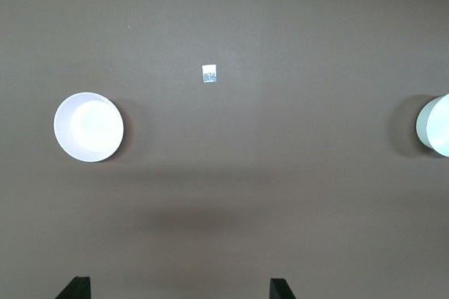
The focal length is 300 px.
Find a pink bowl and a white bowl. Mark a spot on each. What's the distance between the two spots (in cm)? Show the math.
Pink bowl: at (89, 127), depth ≈ 56.2 cm
White bowl: at (437, 126), depth ≈ 54.3 cm
Gap across the image ≈ 63.3 cm
Depth gap = 56.2 - 54.3 = 1.9 cm
Total distance = √(gap across the image² + depth gap²) = √(63.3² + 1.9²) = 63.3 cm
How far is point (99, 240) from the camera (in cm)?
61.4
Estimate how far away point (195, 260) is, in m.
0.625
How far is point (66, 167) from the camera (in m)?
0.581
